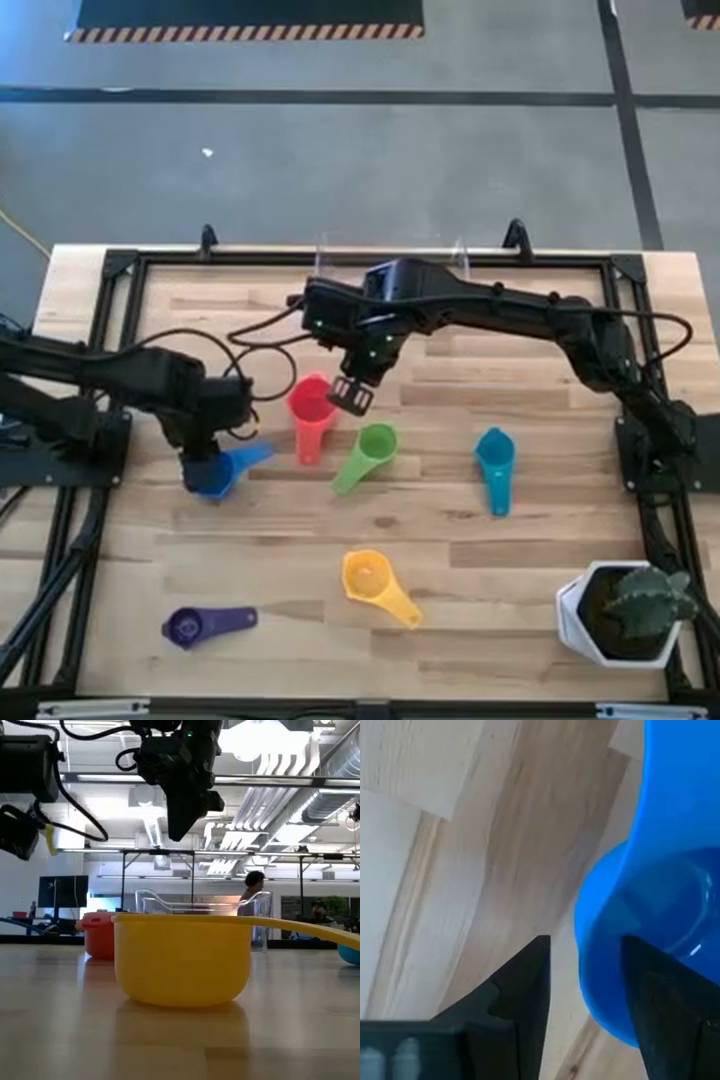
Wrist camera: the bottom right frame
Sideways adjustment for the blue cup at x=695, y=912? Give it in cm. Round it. Measured sideways from the fingers, the position of the blue cup at x=695, y=912 is 5 cm to the right.
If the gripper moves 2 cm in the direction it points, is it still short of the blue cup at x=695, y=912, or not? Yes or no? Yes.
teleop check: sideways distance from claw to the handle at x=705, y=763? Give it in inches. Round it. Laterally, the handle at x=705, y=763 lies away from the gripper tips by 1 in to the right.
